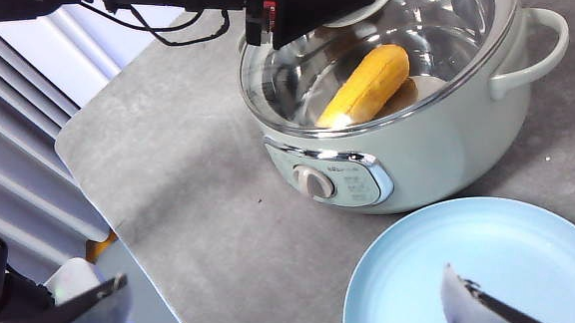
Q1. Figure out the distance from the fingertips to the plate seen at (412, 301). Answer in mm.
A1. 270

Q2. Figure out the distance from the fingertips to the yellow corn. Answer in mm.
A2. 326

Q3. Figure out the distance from the fingertips to the steamer. Answer in mm.
A3. 238

